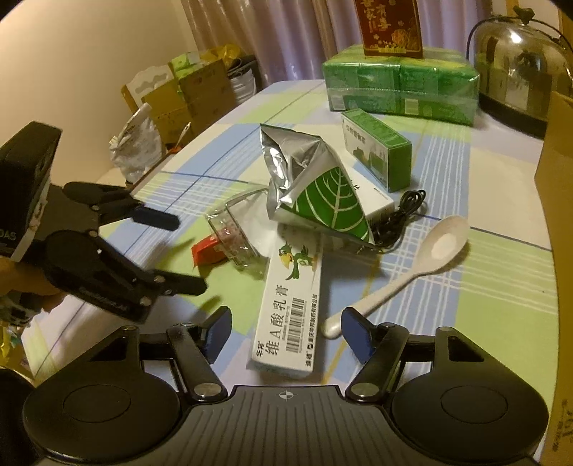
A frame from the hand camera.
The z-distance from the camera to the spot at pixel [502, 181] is 237 millimetres.
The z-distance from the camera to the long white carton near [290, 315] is 163 millimetres.
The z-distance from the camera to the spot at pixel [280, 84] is 627 millimetres.
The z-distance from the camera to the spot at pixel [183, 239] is 295 millimetres.
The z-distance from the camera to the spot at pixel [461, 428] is 37 millimetres.
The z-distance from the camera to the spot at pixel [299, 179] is 193 millimetres.
